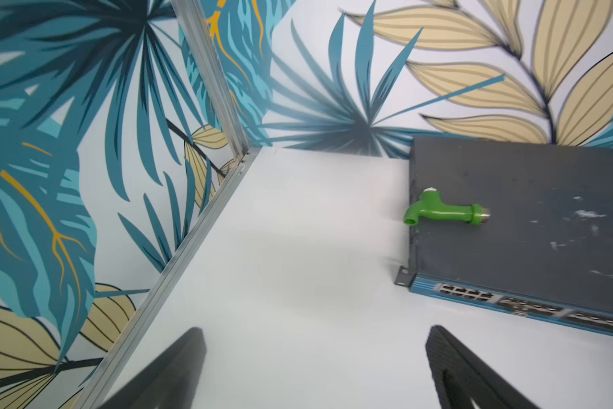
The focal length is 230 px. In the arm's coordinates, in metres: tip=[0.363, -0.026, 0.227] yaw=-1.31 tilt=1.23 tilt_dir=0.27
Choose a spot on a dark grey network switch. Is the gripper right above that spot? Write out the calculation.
Dark grey network switch: pixel (520, 221)
Spot straight below the gripper: (321, 399)
Error right in the image: about 0.280 m
Error up in the image: about 0.173 m
Image right, in the arm's axes = (cos(yaw), sin(yaw)) = (cos(-1.31), sin(-1.31)) = (0.258, -0.966)
Image up, in the arm's axes = (-sin(yaw), cos(yaw)) = (0.966, 0.258)
Move = error right * image right + error up * image up = 0.280 * (0.258, -0.966) + 0.173 * (0.966, 0.258) = (0.239, -0.226) m
New position = tip + move = (0.363, -0.026) + (0.239, -0.226) = (0.602, -0.252) m
Length of the move = sqrt(0.239^2 + (-0.226)^2) = 0.329 m
Lined up (within 0.02 m)? 0.329 >= 0.02, so no
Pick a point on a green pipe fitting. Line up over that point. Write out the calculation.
Green pipe fitting: pixel (445, 212)
Spot straight below the gripper: (321, 399)
Error right in the image: about 0.174 m
Error up in the image: about 0.179 m
Image right, in the arm's axes = (cos(yaw), sin(yaw)) = (cos(-1.31), sin(-1.31)) = (0.258, -0.966)
Image up, in the arm's axes = (-sin(yaw), cos(yaw)) = (0.966, 0.258)
Move = error right * image right + error up * image up = 0.174 * (0.258, -0.966) + 0.179 * (0.966, 0.258) = (0.218, -0.122) m
New position = tip + move = (0.363, -0.026) + (0.218, -0.122) = (0.581, -0.148) m
Length of the move = sqrt(0.218^2 + (-0.122)^2) = 0.250 m
Lined up to begin with (within 0.02 m)? 0.250 >= 0.02, so no
